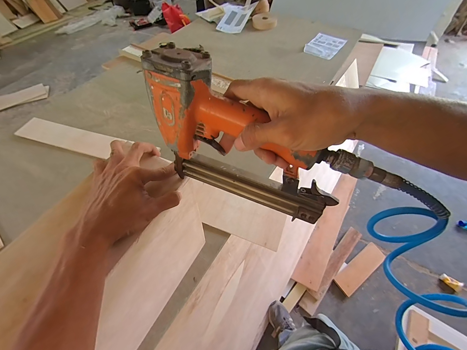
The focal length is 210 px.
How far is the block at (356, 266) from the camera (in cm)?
134.4
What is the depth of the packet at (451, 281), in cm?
125.4
